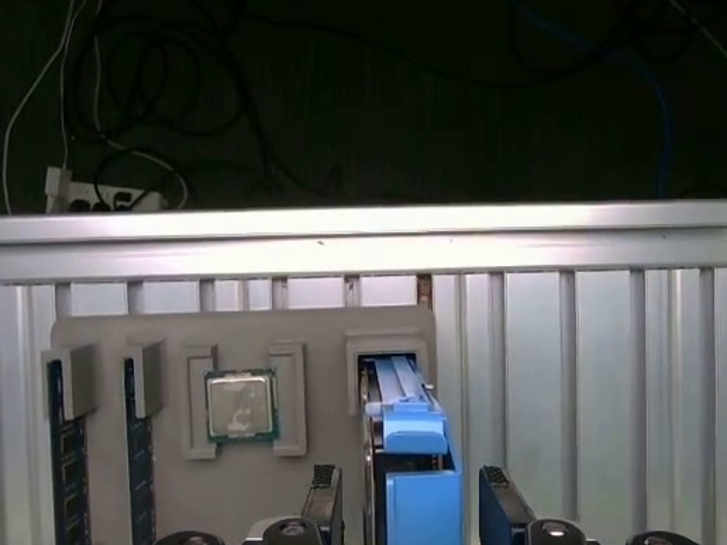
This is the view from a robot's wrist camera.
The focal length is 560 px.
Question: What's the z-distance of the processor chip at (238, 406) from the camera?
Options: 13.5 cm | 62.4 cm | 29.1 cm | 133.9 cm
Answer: 29.1 cm

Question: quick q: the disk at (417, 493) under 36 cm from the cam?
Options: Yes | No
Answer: Yes

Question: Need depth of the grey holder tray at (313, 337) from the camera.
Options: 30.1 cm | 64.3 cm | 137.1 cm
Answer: 30.1 cm

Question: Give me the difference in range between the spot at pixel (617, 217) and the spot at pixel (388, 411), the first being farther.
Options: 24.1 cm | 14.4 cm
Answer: 14.4 cm

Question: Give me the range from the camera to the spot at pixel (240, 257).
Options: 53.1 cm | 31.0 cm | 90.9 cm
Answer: 31.0 cm

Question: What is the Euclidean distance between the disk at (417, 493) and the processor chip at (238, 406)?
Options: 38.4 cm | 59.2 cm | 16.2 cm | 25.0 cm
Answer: 16.2 cm

